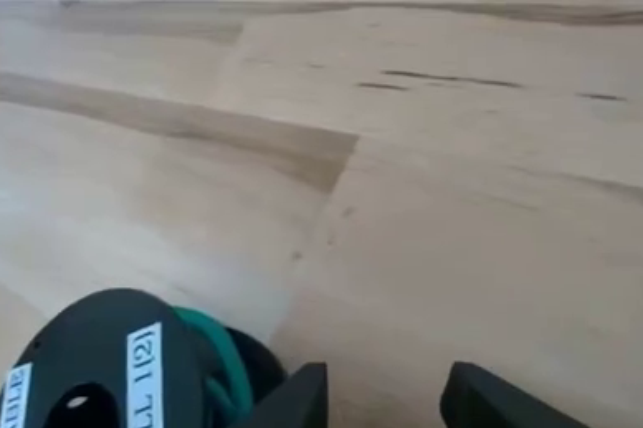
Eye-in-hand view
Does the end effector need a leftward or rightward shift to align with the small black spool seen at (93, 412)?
Left

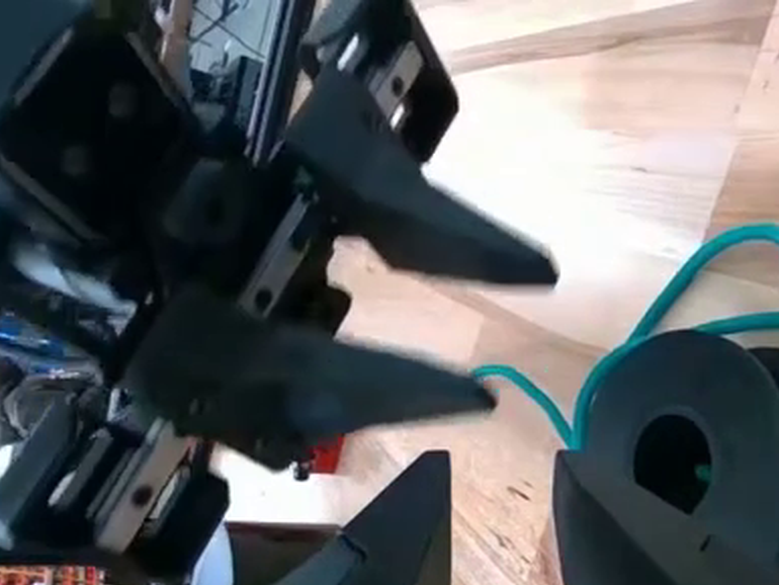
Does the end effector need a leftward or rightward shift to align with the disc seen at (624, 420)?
Right

